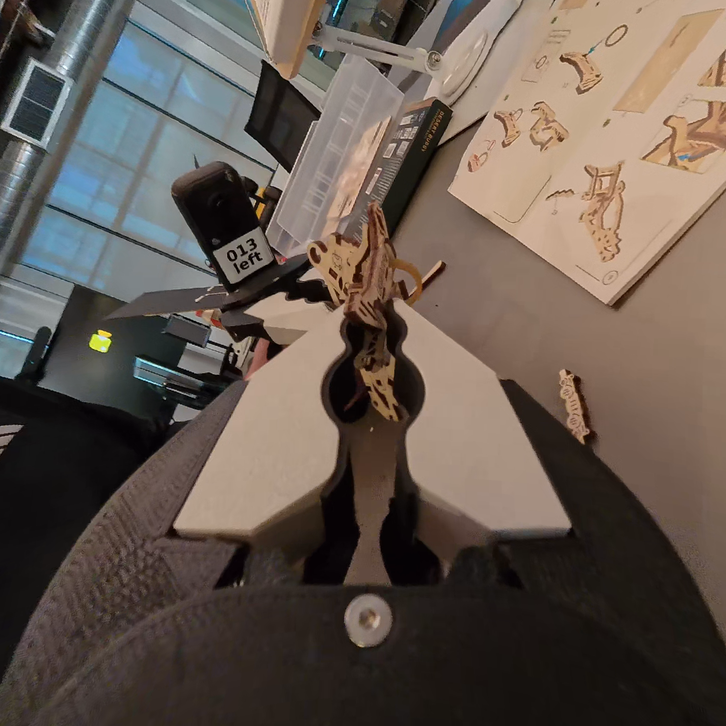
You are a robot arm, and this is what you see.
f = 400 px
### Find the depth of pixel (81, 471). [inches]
13.3 inches

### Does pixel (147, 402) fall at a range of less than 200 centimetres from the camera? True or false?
false

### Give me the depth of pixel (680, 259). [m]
0.133 metres

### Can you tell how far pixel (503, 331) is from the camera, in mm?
204 millimetres

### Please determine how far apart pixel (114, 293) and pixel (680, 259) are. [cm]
555.6 centimetres

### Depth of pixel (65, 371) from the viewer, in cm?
347.7 centimetres

